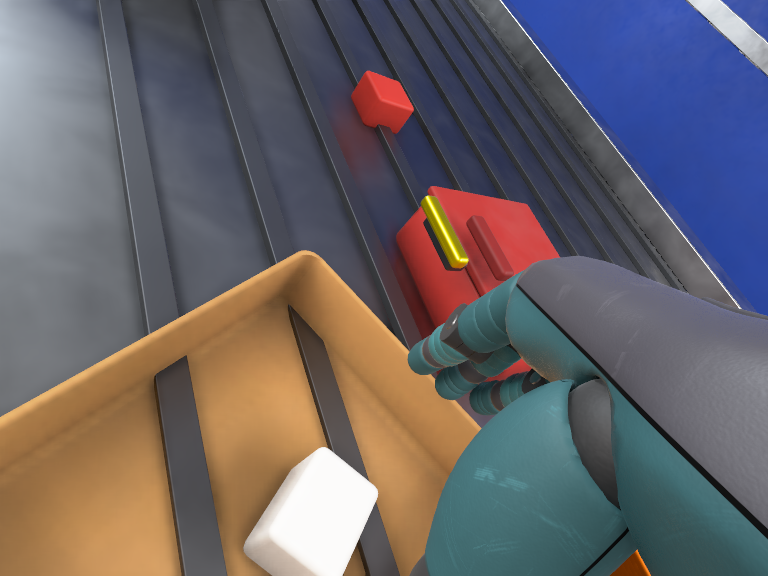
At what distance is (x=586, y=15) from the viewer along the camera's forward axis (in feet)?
7.324

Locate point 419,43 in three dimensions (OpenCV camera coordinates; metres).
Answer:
(0.050, -0.347, 0.683)

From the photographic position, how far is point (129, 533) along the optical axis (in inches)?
7.34

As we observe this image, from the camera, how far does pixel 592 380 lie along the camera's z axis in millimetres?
83

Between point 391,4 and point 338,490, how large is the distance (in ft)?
2.357

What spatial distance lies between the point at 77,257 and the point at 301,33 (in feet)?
1.258

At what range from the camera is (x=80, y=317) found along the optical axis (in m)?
0.226

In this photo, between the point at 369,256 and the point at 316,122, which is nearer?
the point at 369,256

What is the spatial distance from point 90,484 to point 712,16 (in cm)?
136.2

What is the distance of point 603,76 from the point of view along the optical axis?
216.7cm

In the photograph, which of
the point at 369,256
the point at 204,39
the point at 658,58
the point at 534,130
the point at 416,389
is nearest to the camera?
the point at 416,389

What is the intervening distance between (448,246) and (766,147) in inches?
79.01

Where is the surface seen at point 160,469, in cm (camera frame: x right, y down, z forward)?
(-9.5, 7.7, 20.5)

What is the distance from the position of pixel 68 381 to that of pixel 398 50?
609 millimetres

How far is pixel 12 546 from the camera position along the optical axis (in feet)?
0.546

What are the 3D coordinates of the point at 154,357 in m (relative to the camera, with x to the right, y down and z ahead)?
(-0.096, 0.029, 0.202)

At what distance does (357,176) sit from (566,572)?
1.236 feet

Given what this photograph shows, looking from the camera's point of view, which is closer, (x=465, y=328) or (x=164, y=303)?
(x=465, y=328)

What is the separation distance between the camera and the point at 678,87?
1.930 metres

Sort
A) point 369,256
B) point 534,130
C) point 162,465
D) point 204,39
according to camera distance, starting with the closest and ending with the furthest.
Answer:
point 162,465 → point 369,256 → point 204,39 → point 534,130

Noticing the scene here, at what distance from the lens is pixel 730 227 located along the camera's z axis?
1789 mm

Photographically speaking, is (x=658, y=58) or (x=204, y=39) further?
(x=658, y=58)

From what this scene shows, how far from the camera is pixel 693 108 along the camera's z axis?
1.887 meters
